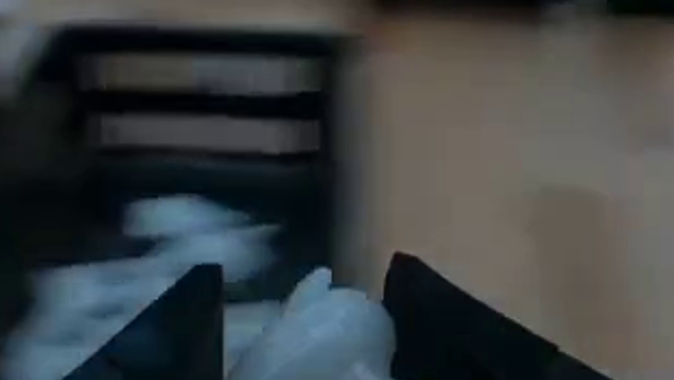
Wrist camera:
Q: Work out how far the white ghost located at (297, 363) is from the camera's viewpoint.
A: 3.9 inches
Q: Q: distance between pixel (337, 44) and the white ghost located at (297, 363)?
A: 6.4 inches
Q: Please report how much more distance separates the camera from pixel (653, 85) than from pixel (152, 51).
A: 3.4 inches
